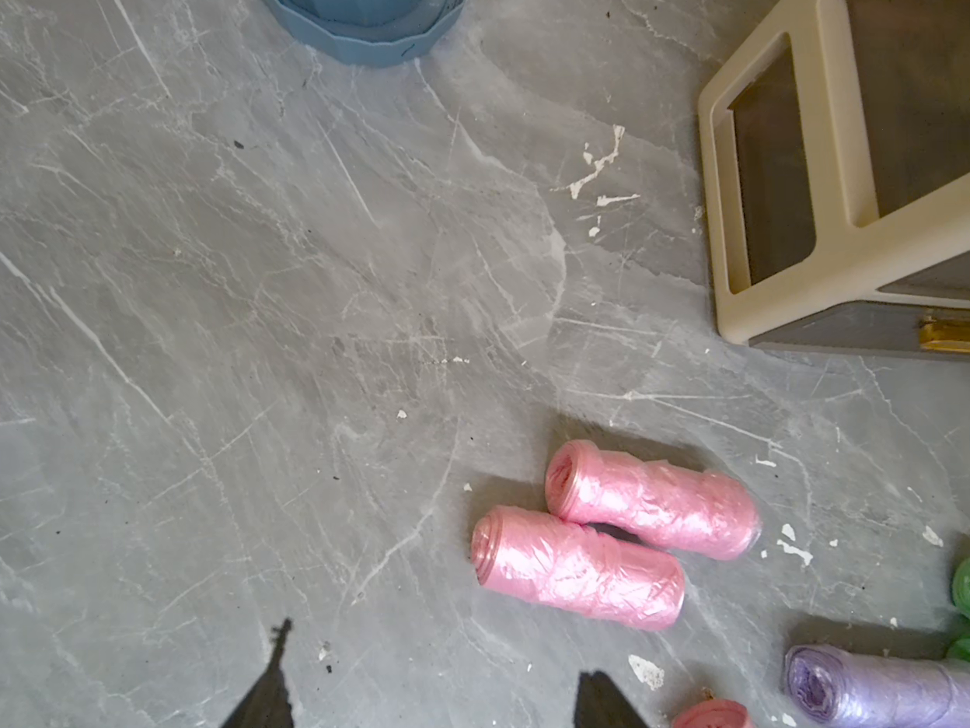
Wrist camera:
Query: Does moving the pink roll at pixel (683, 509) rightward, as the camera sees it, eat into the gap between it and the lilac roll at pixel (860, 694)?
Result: yes
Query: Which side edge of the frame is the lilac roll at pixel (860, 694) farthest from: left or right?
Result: left
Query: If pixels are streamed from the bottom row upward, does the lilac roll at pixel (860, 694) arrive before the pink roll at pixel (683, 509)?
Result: yes
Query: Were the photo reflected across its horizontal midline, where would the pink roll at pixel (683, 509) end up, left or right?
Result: right
